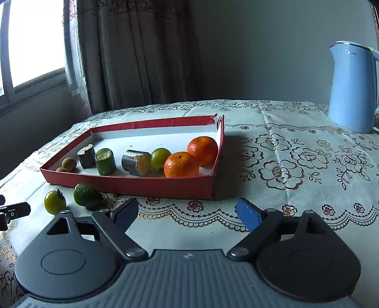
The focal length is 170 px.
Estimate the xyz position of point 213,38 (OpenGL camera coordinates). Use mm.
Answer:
(180, 842, -1039)

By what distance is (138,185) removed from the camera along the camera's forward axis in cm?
20.0

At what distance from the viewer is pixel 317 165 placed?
21.6cm

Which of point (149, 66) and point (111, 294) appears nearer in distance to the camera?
point (111, 294)

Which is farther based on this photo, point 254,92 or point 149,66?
point 254,92

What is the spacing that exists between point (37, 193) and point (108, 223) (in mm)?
298

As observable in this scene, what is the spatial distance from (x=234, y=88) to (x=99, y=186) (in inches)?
45.08

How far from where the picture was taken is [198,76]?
123.6cm

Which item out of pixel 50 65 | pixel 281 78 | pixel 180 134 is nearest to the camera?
pixel 180 134

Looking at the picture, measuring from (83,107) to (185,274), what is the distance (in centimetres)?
90.3

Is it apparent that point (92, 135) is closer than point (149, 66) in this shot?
Yes

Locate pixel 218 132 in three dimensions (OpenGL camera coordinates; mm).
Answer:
(59, 48, -329)

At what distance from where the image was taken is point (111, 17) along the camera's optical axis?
0.613m

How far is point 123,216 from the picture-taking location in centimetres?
10.2

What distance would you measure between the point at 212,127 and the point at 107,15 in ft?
2.625

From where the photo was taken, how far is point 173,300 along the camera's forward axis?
0.036 m

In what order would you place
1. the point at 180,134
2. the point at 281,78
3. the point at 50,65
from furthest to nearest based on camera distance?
the point at 281,78 → the point at 50,65 → the point at 180,134

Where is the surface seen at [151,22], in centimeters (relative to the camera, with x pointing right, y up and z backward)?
(-20.6, 77.3, -78.2)

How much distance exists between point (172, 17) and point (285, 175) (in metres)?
1.234

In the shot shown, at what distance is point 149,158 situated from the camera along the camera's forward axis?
246 mm

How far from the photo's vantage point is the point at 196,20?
1.019 meters

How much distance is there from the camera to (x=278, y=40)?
2.624ft
